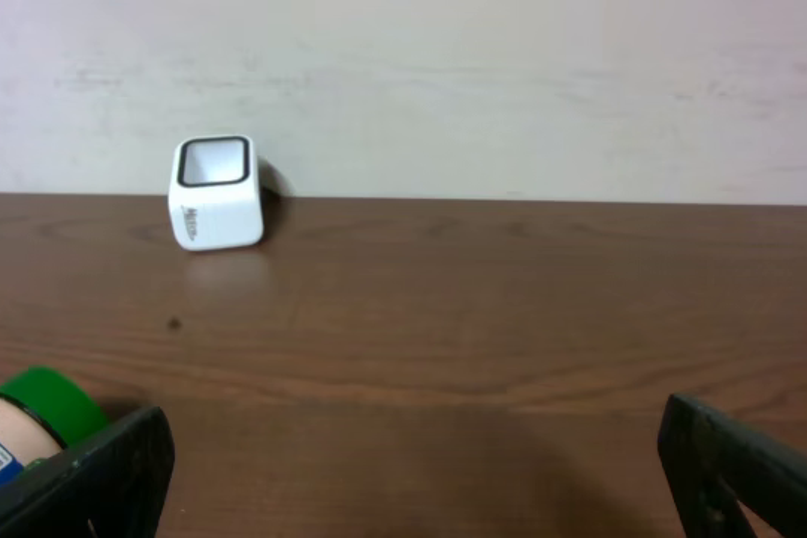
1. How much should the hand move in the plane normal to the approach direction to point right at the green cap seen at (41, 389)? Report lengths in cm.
The sideways and vertical offset from the gripper's axis to the green cap seen at (41, 389) is 18.6 cm left and 8.6 cm down.
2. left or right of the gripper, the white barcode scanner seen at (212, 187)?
It's left for the white barcode scanner seen at (212, 187).
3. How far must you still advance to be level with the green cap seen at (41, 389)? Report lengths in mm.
About 122 mm.
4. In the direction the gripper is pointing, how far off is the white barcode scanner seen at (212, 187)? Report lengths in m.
0.388 m in the pointing direction.
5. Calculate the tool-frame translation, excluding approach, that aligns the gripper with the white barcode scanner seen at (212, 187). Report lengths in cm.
Aligning the claw with the white barcode scanner seen at (212, 187) in the end effector's frame takes 19.1 cm left and 5.4 cm down.
